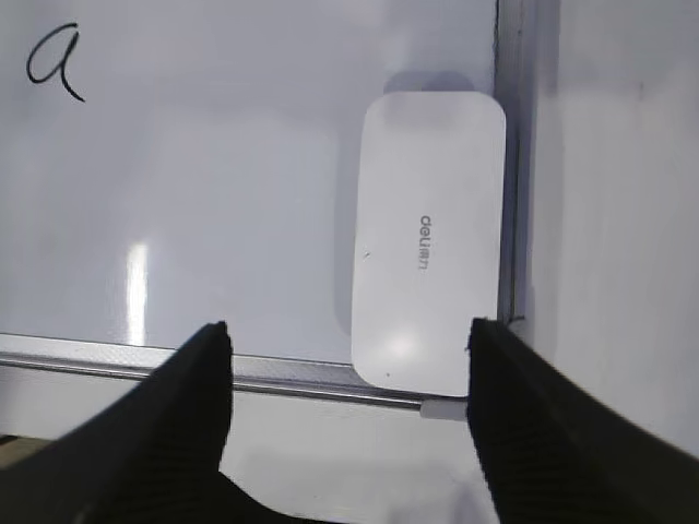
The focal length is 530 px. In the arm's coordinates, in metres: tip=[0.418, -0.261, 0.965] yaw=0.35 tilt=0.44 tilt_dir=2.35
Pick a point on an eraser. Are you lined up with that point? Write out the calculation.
Eraser: pixel (428, 246)
Spot straight below the gripper: (392, 292)
Gap right in the image ≈ 0.016 m
Gap up in the image ≈ 0.020 m
Image right, in the arm's axes = (cos(yaw), sin(yaw)) = (cos(0.35), sin(0.35)) = (0.939, 0.343)
Image up, in the arm's axes = (-sin(yaw), cos(yaw)) = (-0.343, 0.939)
Move = gap right × image right + gap up × image up = 0.016 × (0.939, 0.343) + 0.020 × (-0.343, 0.939) = (0.008, 0.024) m
New position = tip + move = (0.418, -0.261) + (0.008, 0.024) = (0.426, -0.237) m
Length of the move = √(0.008² + 0.024²) = 0.025 m
Lined up (within 0.02 m)? 0.025 ≥ 0.02, so no
